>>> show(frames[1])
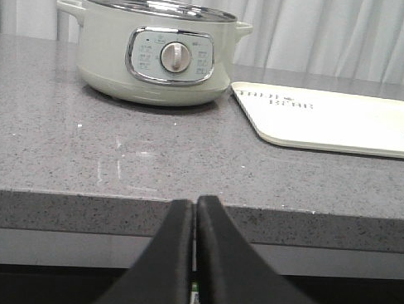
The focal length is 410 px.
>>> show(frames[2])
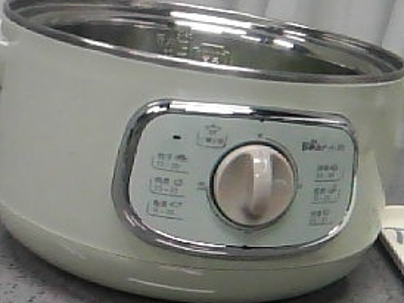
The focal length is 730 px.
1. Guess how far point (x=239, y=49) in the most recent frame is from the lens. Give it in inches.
About 21.6 inches
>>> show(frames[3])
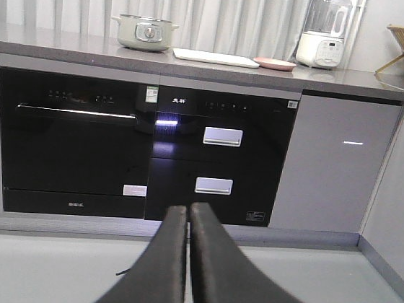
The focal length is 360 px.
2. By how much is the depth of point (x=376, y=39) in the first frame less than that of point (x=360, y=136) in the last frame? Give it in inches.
23.1 inches
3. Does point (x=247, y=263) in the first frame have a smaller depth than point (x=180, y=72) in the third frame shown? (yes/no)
Yes
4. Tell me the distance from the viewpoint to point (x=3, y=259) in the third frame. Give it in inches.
About 55.2 inches
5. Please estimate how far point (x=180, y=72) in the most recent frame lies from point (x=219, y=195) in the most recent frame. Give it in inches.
About 23.3 inches
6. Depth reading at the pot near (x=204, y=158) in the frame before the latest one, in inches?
About 13.2 inches
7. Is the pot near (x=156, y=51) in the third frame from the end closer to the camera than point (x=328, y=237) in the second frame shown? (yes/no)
No
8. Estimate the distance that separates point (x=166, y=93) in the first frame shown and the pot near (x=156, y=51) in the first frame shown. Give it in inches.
About 2.3 inches
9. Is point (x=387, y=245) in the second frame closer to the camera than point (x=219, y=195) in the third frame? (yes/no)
Yes
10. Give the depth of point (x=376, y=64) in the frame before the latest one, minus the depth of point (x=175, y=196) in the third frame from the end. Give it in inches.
3.2 inches
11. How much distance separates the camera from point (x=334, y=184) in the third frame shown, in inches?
About 66.8 inches
